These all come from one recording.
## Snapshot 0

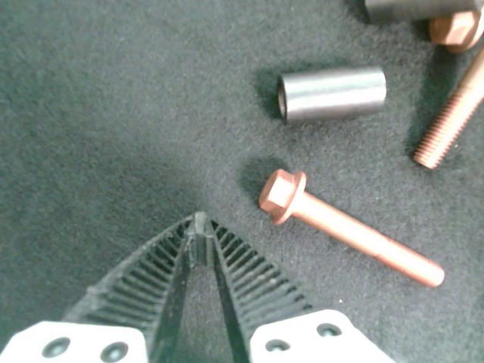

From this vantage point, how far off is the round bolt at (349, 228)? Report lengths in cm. roughly 15 centimetres
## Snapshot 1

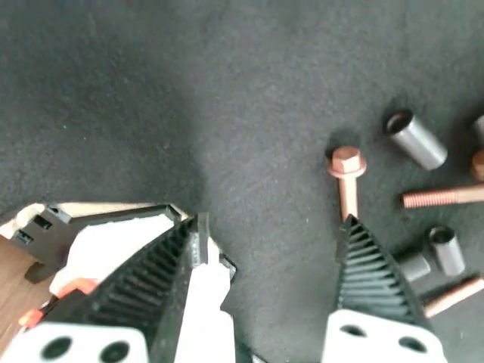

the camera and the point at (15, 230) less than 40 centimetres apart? yes
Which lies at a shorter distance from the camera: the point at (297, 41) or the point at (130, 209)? the point at (297, 41)
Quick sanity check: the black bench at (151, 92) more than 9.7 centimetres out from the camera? yes
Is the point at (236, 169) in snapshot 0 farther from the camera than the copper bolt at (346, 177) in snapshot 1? no
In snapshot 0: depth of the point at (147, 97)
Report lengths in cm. roughly 16 centimetres
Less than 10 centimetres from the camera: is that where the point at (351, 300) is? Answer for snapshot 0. no
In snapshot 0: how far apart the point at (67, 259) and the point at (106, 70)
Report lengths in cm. roughly 9 centimetres
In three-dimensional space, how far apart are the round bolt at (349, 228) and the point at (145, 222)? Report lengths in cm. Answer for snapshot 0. roughly 9 centimetres
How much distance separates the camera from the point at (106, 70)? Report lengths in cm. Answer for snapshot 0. roughly 16 centimetres
